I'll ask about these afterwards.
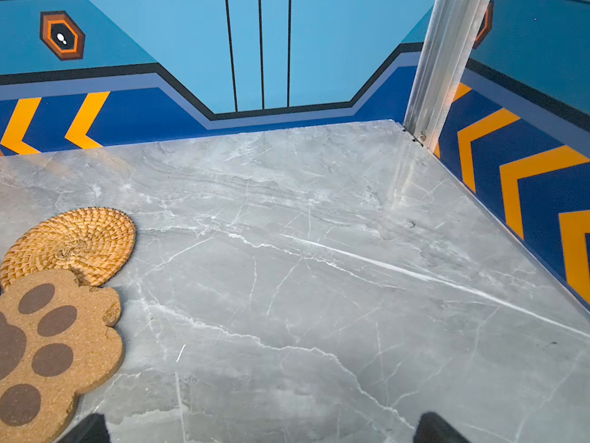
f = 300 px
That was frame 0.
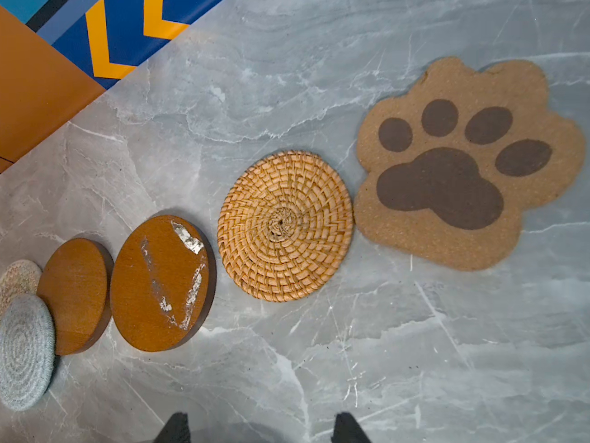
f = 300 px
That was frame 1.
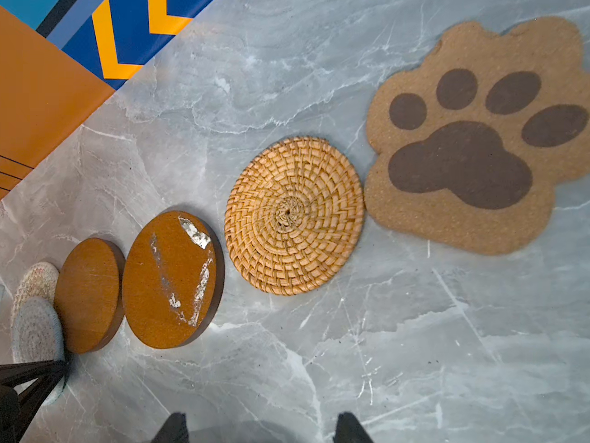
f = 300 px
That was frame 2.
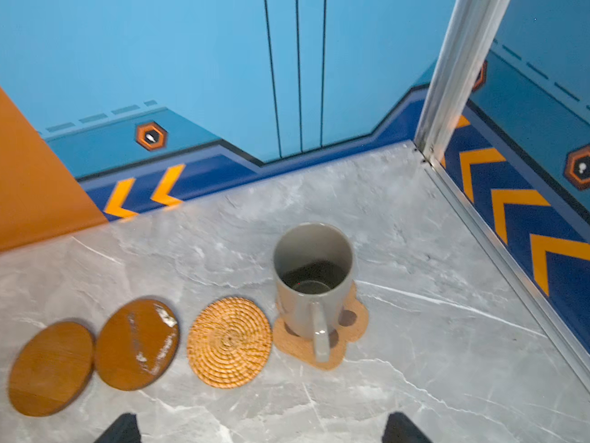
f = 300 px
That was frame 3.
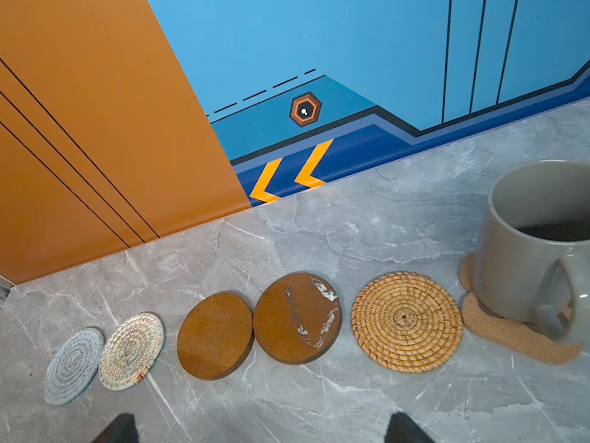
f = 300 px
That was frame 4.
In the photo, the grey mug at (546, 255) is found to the right of the gripper.
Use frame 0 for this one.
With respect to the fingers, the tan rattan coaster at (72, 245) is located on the left.
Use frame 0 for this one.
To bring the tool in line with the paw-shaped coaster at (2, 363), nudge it left.
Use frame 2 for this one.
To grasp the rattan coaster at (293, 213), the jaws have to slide right.
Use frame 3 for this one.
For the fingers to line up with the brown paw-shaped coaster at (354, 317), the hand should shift 11 cm right.
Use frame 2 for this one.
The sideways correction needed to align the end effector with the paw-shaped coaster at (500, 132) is 13 cm right.
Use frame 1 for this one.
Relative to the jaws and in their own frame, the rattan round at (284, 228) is 2 cm right, 0 cm up and 15 cm forward.
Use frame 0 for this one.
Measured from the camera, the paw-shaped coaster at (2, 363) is 19 cm away.
